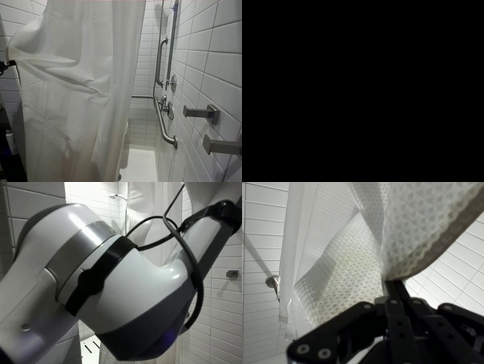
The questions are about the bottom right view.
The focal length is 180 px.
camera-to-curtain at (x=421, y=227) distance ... 15 centimetres
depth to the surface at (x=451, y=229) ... 14 centimetres
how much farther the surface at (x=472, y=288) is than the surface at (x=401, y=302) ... 90 centimetres
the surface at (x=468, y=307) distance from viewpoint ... 105 centimetres
